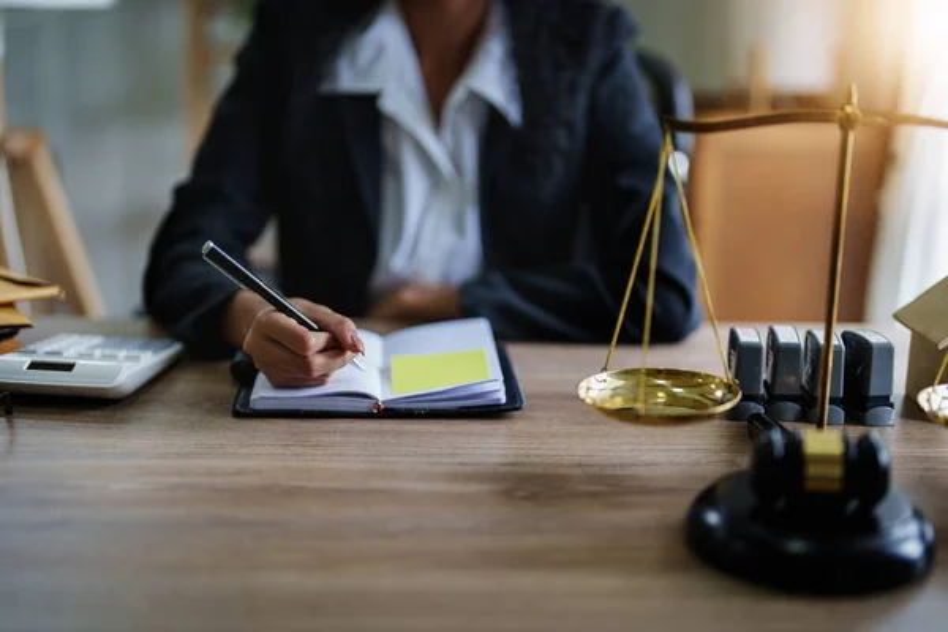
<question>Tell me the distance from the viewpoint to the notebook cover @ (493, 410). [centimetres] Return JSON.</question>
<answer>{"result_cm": 104.9}</answer>
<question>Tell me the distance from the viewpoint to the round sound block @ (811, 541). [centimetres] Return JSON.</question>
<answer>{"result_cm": 81.8}</answer>
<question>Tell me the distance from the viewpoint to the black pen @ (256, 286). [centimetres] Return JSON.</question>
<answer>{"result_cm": 106.4}</answer>
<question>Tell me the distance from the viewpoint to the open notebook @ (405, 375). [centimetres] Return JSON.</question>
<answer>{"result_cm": 110.5}</answer>
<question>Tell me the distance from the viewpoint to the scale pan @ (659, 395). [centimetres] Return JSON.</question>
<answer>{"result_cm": 98.6}</answer>
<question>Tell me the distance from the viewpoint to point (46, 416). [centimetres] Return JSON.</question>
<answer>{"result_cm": 104.1}</answer>
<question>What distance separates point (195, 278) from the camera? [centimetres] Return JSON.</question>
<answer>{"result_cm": 125.6}</answer>
